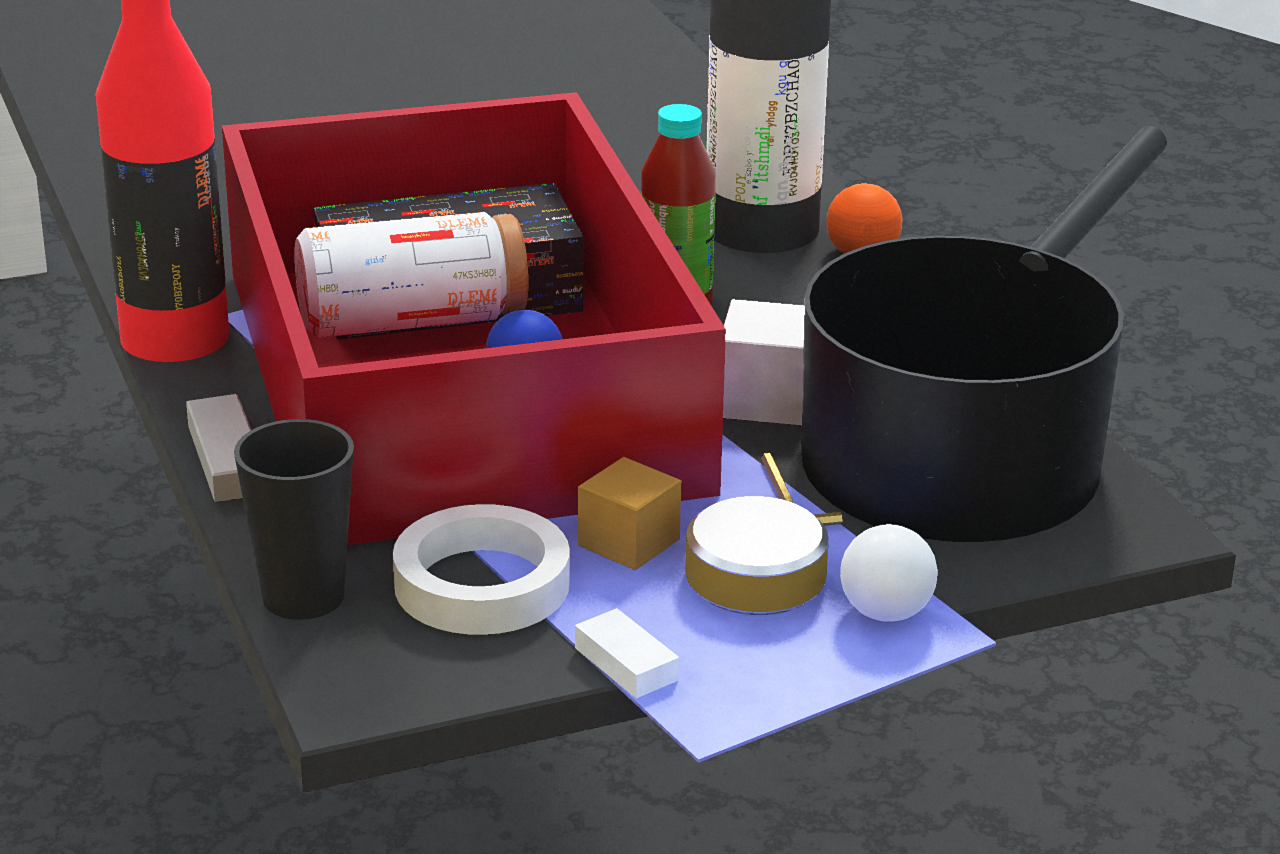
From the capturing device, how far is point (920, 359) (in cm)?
176.1

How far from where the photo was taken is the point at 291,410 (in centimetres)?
161.5

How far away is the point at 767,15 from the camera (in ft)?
6.10

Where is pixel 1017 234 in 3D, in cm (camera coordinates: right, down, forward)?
(51.5, -26.3, 354.1)

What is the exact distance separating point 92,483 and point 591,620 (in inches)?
61.90

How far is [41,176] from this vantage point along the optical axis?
2.08 meters

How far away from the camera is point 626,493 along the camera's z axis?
1.56 m

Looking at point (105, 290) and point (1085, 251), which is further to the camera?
point (1085, 251)

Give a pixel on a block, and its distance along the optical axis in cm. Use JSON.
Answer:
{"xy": [764, 362], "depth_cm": 171.0}

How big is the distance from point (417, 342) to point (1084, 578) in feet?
1.68

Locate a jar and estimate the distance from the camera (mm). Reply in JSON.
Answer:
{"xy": [410, 273], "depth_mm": 1712}

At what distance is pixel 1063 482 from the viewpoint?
5.285 ft

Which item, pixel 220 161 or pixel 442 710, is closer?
pixel 442 710

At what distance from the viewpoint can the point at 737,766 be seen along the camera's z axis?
8.252ft

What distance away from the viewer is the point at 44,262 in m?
3.39

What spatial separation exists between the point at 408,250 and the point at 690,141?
8.90 inches

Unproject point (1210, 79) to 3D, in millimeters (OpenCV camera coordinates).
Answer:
(885, -539, 4024)

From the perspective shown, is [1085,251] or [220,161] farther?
[1085,251]

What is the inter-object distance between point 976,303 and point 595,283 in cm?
29.1
